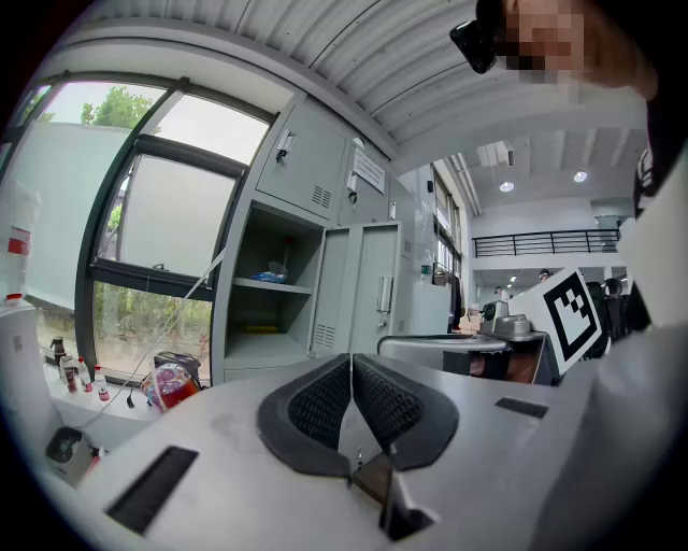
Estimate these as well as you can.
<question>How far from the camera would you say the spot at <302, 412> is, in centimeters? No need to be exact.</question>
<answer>6 centimeters</answer>
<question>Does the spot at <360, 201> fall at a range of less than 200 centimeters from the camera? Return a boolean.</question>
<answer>true</answer>
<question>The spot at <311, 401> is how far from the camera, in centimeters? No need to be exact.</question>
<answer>7 centimeters</answer>
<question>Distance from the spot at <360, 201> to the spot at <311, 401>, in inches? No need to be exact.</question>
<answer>27 inches</answer>
